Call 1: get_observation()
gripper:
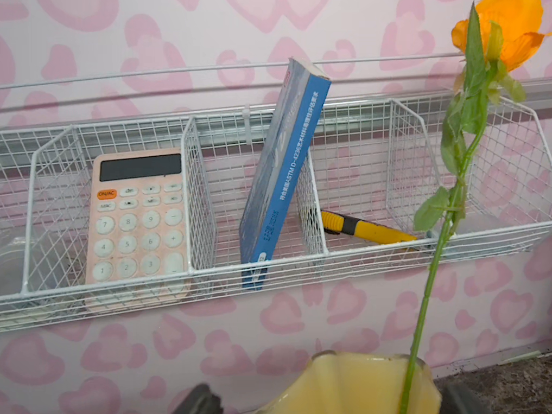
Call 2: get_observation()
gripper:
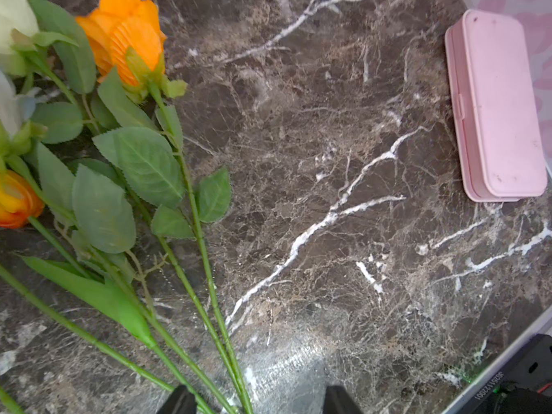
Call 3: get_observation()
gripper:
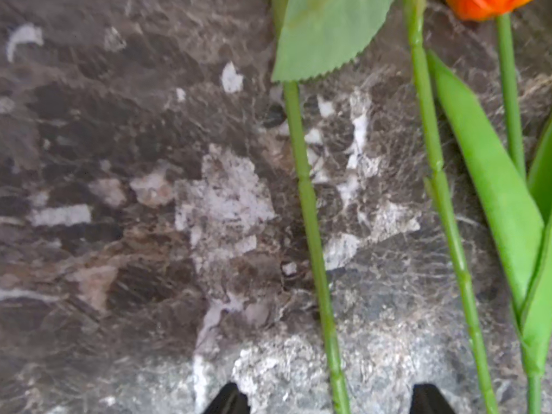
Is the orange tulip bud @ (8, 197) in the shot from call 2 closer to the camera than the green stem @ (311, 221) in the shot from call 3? no
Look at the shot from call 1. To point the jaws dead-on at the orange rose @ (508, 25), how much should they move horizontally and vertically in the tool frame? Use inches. right: 5.4 inches; up: 2.8 inches
